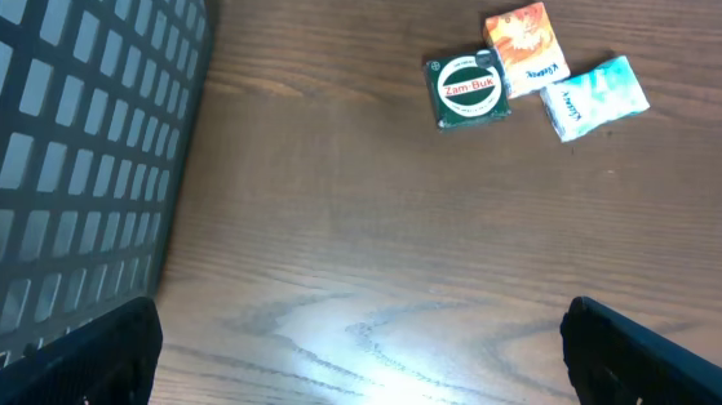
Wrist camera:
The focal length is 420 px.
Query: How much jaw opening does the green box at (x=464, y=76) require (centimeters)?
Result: It measures about 6.6 centimeters.
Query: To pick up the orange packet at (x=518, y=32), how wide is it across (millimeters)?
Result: Maybe 49 millimeters.
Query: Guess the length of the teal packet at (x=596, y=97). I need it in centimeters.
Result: 7.6 centimeters end to end.
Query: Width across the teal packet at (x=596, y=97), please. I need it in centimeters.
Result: Maybe 4.5 centimeters.
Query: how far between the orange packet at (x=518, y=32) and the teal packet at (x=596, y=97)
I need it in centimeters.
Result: ~8.7 centimeters
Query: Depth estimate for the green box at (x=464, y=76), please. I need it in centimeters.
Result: It's 37.3 centimeters away.
